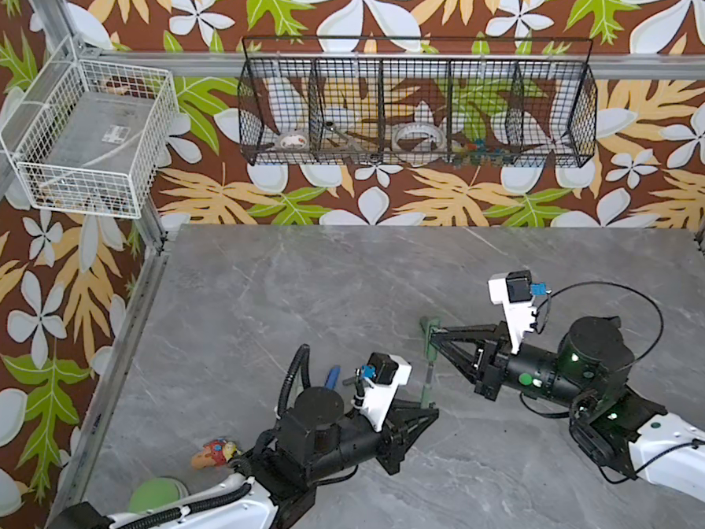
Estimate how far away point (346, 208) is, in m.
1.220
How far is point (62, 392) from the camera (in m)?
0.936
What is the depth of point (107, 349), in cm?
109.6
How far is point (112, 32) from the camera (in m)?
0.931
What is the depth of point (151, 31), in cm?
91.8
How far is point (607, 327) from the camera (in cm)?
61.7
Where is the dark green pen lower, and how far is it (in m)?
(422, 404), 0.774 m
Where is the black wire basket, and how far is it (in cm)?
(343, 102), 101.4 cm
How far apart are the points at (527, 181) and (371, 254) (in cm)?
35.1
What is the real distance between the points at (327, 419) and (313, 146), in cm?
52.2
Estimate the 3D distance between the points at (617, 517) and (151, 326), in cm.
87.3
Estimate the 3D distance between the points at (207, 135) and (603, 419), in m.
0.854
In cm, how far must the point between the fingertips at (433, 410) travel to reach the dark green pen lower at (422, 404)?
3.2
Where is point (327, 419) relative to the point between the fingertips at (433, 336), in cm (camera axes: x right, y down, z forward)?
-12.1, 8.5, -9.3
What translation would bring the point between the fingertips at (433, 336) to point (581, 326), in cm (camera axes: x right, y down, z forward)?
15.4, -1.9, -10.9
